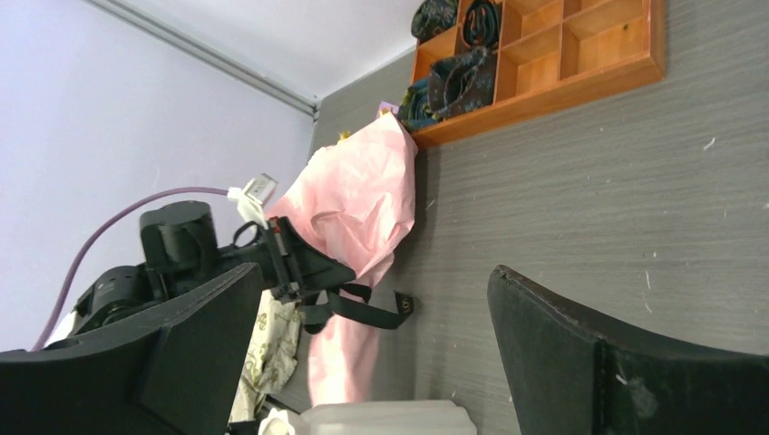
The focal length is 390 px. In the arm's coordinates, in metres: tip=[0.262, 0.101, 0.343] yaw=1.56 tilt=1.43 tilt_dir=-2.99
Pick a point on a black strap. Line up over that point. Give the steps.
Black strap: pixel (354, 310)
Where the gripper would land: (648, 358)
Gap right in the image ~ -0.269 m
Gap up in the image ~ 0.075 m
Image right, in the arm's axes = (cos(yaw), sin(yaw)) = (cos(1.56), sin(1.56)) = (0.011, 1.000)
Image up, in the arm's axes = (-sin(yaw), cos(yaw)) = (-1.000, 0.011)
Move = gap right * image right + gap up * image up = -0.269 * (0.011, 1.000) + 0.075 * (-1.000, 0.011) = (-0.078, -0.268) m
New position = tip + move = (0.262, 0.101) + (-0.078, -0.268) = (0.184, -0.167) m
Distance to move = sqrt((-0.078)**2 + (-0.268)**2) = 0.279 m
Lined up to begin with (within 0.02 m)? 0.279 >= 0.02, so no
